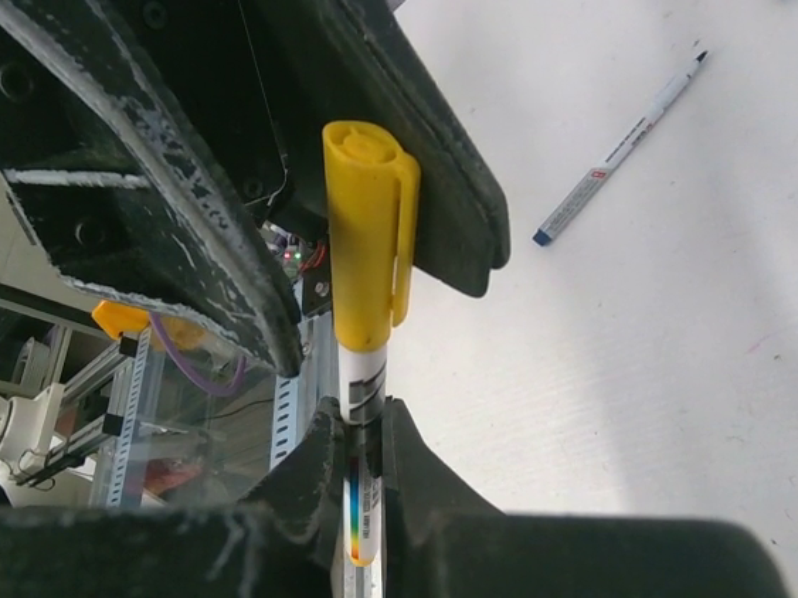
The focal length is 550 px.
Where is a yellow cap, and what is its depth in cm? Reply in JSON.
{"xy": [372, 176], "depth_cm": 8.1}
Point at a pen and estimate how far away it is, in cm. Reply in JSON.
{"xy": [601, 173], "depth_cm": 32.5}
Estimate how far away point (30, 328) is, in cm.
263.7
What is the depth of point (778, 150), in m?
0.262
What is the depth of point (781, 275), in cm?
24.5
